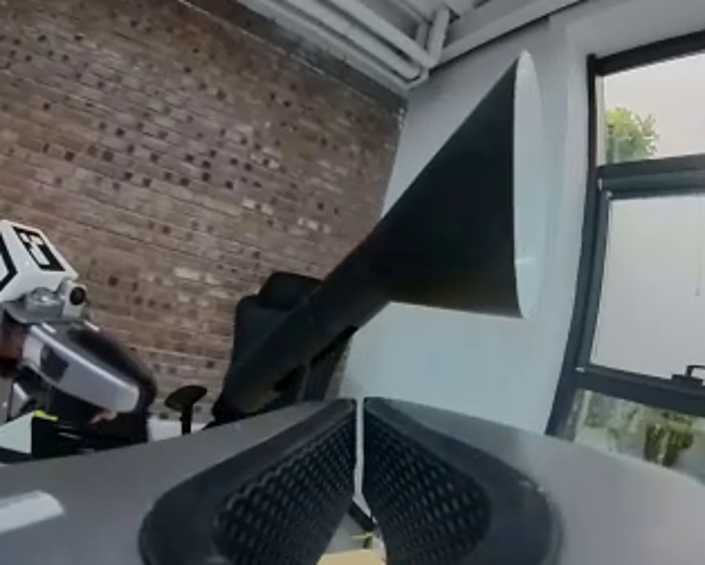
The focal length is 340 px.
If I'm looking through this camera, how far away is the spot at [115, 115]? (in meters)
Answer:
Roughly 1.238 m from the viewpoint.
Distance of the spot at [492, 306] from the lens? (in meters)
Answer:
I'd say 0.161 m.
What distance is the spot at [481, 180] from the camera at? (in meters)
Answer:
The depth is 0.135 m.
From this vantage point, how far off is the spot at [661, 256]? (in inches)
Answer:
The depth is 40.0 in.
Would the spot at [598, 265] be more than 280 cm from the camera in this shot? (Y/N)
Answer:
N
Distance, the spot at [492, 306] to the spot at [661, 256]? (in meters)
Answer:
Straight line: 1.393 m.
